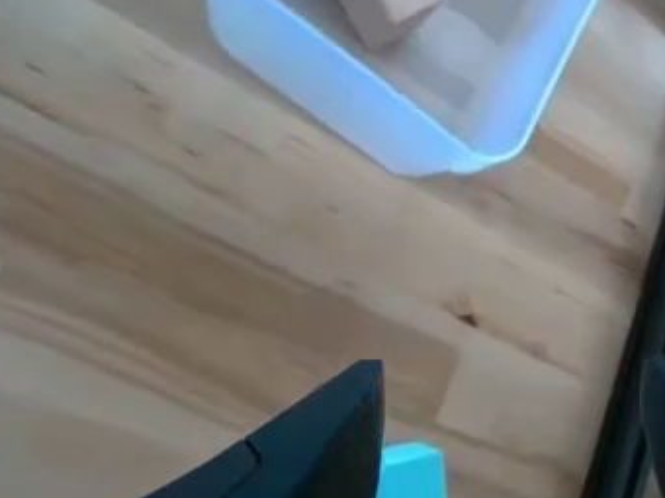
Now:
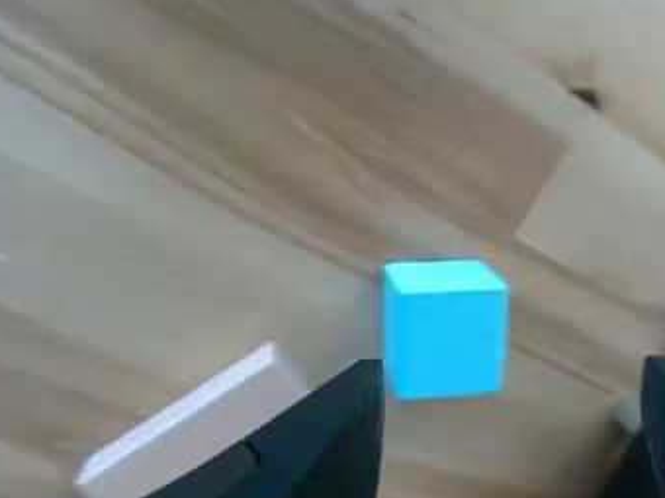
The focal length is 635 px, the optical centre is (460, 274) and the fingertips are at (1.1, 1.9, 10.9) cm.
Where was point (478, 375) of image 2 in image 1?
out of view
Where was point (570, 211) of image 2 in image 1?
[471, 397]
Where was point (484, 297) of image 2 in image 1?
[427, 461]
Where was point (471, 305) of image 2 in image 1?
[420, 468]
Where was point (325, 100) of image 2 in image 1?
[298, 345]
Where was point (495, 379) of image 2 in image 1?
out of view
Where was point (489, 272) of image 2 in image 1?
[427, 446]
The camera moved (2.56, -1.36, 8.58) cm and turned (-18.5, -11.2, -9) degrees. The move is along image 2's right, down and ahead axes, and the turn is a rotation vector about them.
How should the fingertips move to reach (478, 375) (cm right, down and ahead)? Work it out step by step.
Match in image 1: out of view, so can't triangulate
Depth by eye ≈ 17.0 cm
Right of the camera = (x - centre x) · depth / focal length = (478 - 460) · 17.0 / 635 = 0.5 cm
Down from the camera = (y - centre y) · depth / focal length = (375 - 274) · 17.0 / 635 = 2.7 cm
Offset = (right, down, depth) - fingertips = (0.5, 2.7, 17.0) - (1.1, 1.9, 10.9) = (-0.6, 0.8, 6.1) cm
Between the fingers? no
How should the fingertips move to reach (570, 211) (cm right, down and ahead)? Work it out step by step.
Match in image 1: (471, 397)
Lens distortion: small
Without the rotation = (471, 397) rotated by (18.5, 11.2, 9) degrees = (594, 201)
Disparity in x = 594 - 570 = 24 px
Pixels from centre = 594 - 460 = 134 px
Depth = (focal length · move right - pixels from centre · move ahead) / disparity = (635 · 2.56 - 134 · 8.58) / 24 = (1625.6 - 1149.72) / 24 = 475.88 / 24 = 19.8 cm
Right of the camera = (x - centre x) · depth / focal length = (570 - 460) · 19.8 / 635 = 3.4 cm
Down from the camera = (y - centre y) · depth / focal length = (211 - 274) · 19.8 / 635 = -2.0 cm
Offset = (right, down, depth) - fingertips = (3.4, -2.0, 19.8) - (1.1, 1.9, 10.9) = (2.3, -3.9, 8.9) cm
Between the fingers? no
